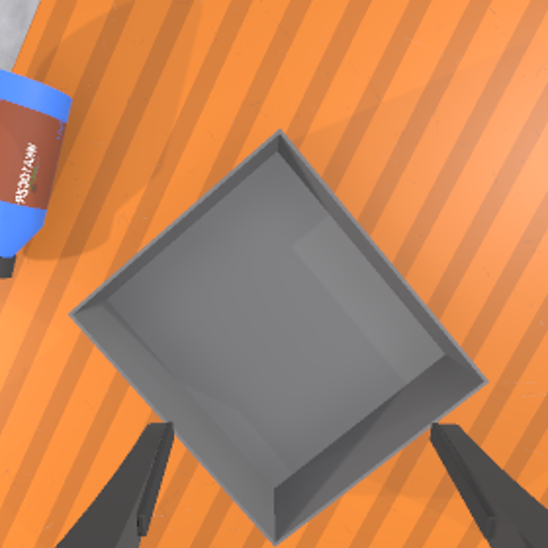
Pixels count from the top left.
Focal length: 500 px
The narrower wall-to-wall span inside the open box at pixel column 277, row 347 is 14.8 centimeters.
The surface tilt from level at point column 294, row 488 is 89°.
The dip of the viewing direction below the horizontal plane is 85°.
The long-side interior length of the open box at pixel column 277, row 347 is 17.3 centimeters.
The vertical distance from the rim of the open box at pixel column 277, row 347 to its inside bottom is 5.9 centimeters.
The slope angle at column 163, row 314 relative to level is 0°.
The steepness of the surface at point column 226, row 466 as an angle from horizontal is 90°.
